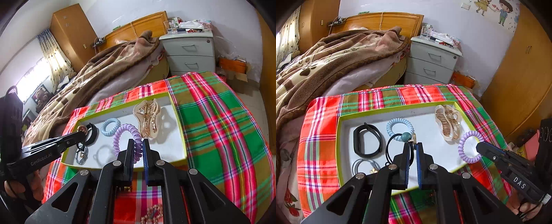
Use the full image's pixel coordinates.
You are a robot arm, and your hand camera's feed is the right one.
What's the extra depth of the point at (x=487, y=87) beyond the teal bead near (x=406, y=136), in metres? A rough figure will do.
1.01 m
How far apart, point to point, are the point at (x=490, y=148) and the teal bead near (x=406, y=136), in metres? A rough figure will do.
0.13 m
What's the camera depth reading for the point at (x=490, y=148), in metres? A rough figure will do.
0.12 m
By how much does the camera's distance to the point at (x=368, y=171) exceed its distance to the point at (x=378, y=177), in metres? A rough figure will do.
0.09 m
